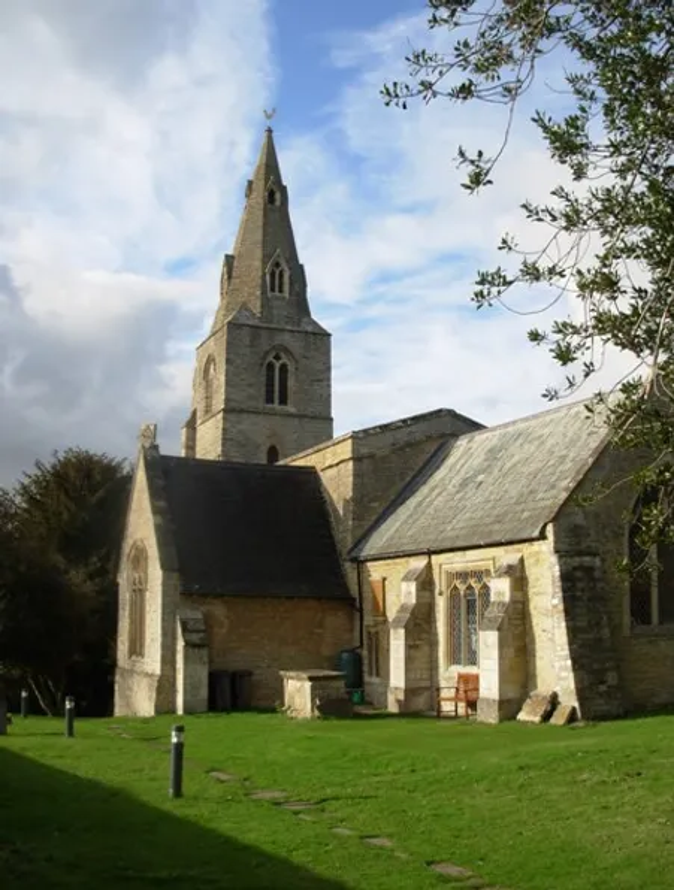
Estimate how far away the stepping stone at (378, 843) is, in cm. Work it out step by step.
Endpoints: (364, 839), (392, 846)
True size ≈ 31.1 cm
Size in pixels = √((392 − 364)² + (846 − 839)²) = 29 px
Focal length ≈ 1030 px
Distance = focal length × true size / size in pixels = 1030 × 31.1 / 29 = 1104.6 cm
